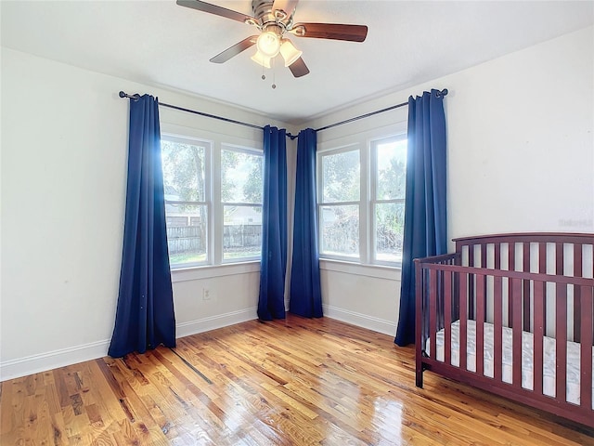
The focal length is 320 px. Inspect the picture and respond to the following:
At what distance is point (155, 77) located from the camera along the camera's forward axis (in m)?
2.81

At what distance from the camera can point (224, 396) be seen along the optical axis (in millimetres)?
2104

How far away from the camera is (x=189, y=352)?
2826 millimetres

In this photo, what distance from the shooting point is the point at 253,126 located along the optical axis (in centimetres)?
377

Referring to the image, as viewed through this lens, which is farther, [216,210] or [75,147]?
[216,210]

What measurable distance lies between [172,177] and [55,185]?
0.96 meters

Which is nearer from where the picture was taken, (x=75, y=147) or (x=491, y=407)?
(x=491, y=407)

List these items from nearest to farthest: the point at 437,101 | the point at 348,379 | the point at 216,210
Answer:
1. the point at 348,379
2. the point at 437,101
3. the point at 216,210

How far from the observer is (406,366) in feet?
8.29

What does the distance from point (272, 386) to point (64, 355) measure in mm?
1751

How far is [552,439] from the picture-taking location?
5.48 ft

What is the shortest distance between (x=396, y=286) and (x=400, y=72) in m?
1.99

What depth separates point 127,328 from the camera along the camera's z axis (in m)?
2.77

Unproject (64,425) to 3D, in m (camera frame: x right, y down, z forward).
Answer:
(-1.34, 1.16, 1.82)

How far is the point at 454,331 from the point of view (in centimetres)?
231

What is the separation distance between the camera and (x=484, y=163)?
8.54ft

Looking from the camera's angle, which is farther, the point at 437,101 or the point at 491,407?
the point at 437,101

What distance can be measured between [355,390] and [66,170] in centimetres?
281

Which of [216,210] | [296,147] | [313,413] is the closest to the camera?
[313,413]

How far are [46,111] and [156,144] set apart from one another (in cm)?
81

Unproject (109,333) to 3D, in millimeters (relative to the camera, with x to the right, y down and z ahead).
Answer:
(-1654, 968, 2785)

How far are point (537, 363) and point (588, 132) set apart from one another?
156cm

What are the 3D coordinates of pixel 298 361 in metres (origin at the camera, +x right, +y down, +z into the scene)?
(0.01, 1.15, 2.62)
